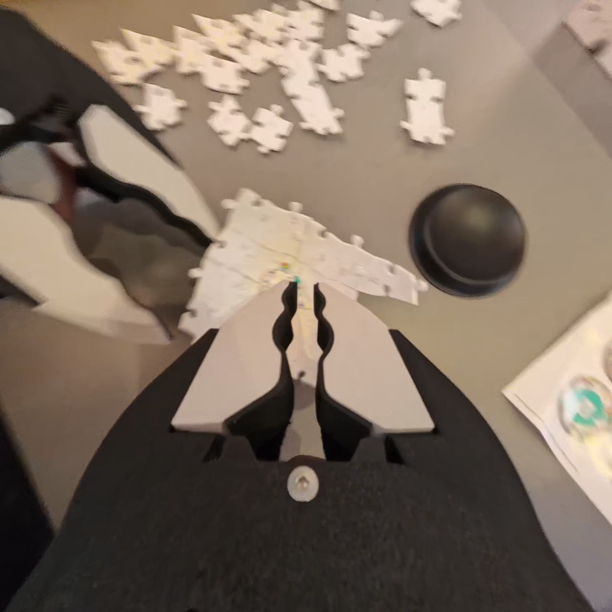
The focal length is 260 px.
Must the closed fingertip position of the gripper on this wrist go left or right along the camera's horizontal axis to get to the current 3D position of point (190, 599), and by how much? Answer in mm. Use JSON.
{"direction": "left", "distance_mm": 16}

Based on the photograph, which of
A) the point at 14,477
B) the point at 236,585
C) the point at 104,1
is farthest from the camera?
the point at 104,1

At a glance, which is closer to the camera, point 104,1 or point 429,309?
point 429,309

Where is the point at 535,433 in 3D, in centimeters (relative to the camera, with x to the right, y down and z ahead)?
(16.6, 9.2, 18.5)

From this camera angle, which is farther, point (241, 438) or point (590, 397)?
point (590, 397)

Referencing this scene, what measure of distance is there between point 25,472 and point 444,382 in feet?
0.886

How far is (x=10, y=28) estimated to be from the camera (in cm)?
9.6

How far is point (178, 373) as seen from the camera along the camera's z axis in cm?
7.6

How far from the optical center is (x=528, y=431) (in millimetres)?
185

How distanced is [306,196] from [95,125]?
12.9 cm

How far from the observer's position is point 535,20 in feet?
0.737

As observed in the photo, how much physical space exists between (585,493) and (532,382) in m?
0.081

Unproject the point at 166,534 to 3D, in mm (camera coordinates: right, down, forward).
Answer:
(-23, 38, 43)

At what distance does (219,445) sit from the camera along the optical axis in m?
0.060

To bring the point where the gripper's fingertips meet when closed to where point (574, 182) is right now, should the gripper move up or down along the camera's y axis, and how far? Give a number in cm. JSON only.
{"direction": "up", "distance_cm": 9.0}

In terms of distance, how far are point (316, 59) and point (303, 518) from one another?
0.299 metres

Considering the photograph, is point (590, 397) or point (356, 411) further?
point (590, 397)

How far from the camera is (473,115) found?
214mm

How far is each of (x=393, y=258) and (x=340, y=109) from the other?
0.434ft

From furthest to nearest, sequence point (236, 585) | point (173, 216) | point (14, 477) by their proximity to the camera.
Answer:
point (14, 477) > point (173, 216) > point (236, 585)

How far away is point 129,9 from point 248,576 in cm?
36.8

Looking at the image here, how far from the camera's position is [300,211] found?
200 mm

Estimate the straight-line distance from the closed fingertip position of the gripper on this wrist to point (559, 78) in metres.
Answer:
0.294

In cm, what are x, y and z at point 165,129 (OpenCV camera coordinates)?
(-11.3, -14.2, 20.6)

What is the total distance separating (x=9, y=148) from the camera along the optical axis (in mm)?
104

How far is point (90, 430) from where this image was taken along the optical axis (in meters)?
0.180

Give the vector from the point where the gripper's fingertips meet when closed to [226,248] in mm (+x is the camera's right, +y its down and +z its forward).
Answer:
(-50, -27, 21)
